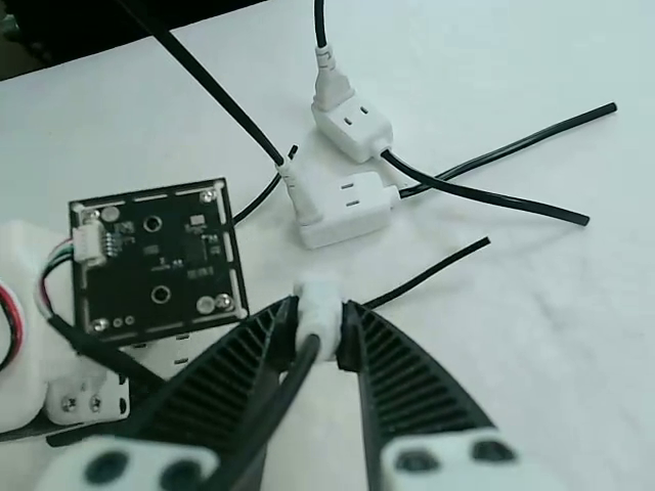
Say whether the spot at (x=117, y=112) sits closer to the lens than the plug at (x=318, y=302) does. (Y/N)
N
